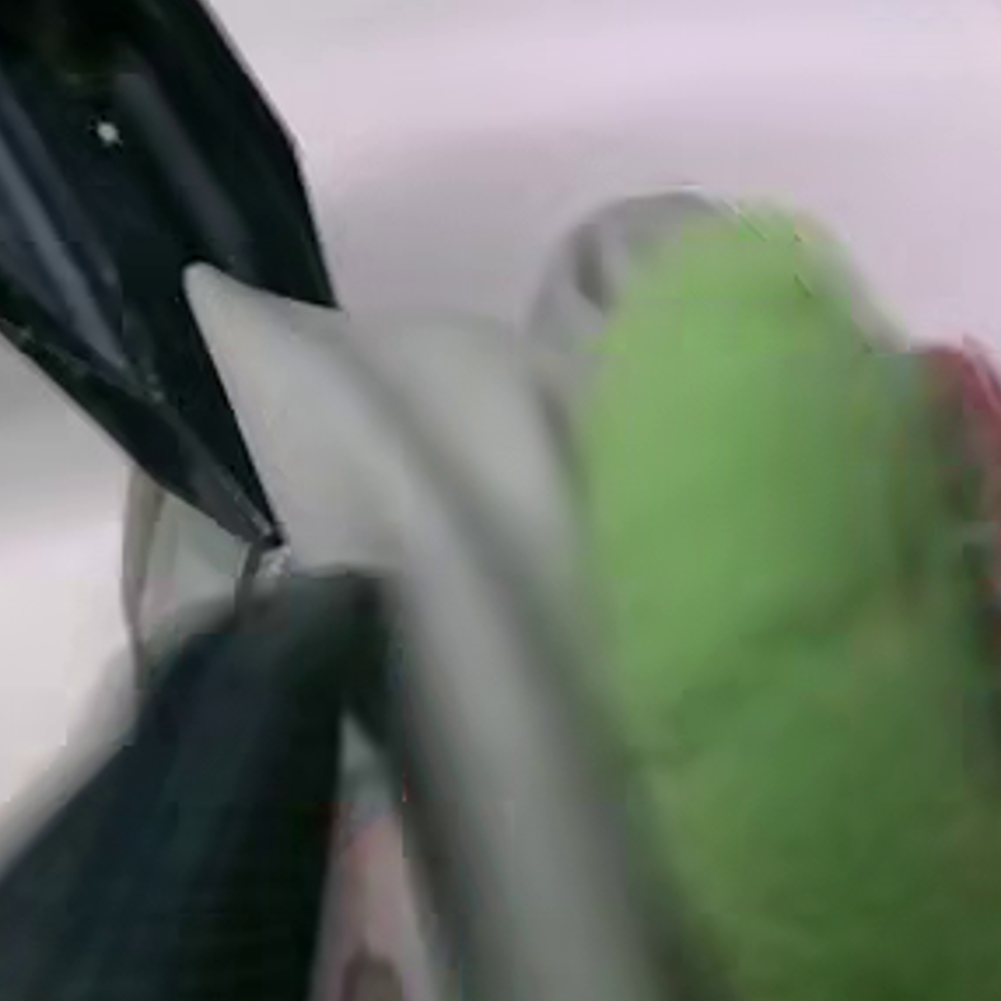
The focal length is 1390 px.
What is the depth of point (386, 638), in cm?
10.0
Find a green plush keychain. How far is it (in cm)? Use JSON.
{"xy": [862, 845], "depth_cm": 8.2}
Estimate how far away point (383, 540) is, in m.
0.10
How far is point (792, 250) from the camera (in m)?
0.10
